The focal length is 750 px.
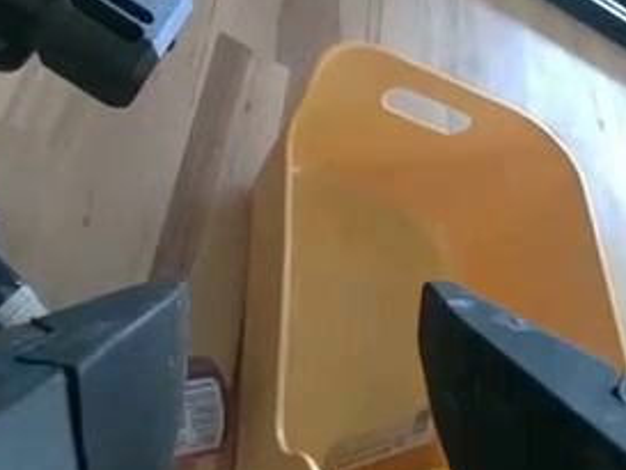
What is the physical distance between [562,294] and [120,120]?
0.682ft

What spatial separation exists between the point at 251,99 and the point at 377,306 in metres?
0.121

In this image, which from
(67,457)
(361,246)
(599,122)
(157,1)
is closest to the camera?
(67,457)

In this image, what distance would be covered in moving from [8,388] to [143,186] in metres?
0.267

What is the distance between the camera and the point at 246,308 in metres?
0.311

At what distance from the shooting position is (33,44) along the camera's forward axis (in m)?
0.197

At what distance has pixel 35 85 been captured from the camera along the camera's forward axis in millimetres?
311

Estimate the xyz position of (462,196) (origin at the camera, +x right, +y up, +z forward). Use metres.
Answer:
(0.072, 0.020, 0.375)

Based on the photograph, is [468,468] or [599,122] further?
[599,122]

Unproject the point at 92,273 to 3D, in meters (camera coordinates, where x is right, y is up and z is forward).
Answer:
(-0.087, -0.015, 0.287)

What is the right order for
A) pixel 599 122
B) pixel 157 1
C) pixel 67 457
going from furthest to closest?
pixel 599 122, pixel 157 1, pixel 67 457

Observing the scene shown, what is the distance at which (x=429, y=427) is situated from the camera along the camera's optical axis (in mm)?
256

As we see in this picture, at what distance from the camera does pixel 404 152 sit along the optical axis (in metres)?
0.357

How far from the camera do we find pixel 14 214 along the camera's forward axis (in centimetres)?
28.1

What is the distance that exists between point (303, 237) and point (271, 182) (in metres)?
0.055

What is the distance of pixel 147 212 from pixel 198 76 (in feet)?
0.286

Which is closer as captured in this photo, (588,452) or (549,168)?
(588,452)

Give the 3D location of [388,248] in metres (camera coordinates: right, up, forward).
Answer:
(0.036, -0.006, 0.376)

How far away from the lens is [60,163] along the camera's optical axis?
11.85 inches

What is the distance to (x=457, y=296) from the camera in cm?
10.2

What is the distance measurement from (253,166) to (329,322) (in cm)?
8.3

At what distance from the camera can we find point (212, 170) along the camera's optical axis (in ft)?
1.125

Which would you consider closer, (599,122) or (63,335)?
(63,335)
